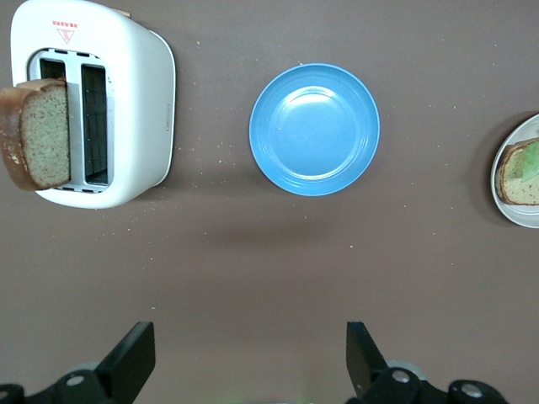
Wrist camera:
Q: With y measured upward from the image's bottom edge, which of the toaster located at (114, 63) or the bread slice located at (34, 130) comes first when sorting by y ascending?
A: the bread slice
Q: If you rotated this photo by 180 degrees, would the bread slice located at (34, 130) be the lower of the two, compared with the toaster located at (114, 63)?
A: no
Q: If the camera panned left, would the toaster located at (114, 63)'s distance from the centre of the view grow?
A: no
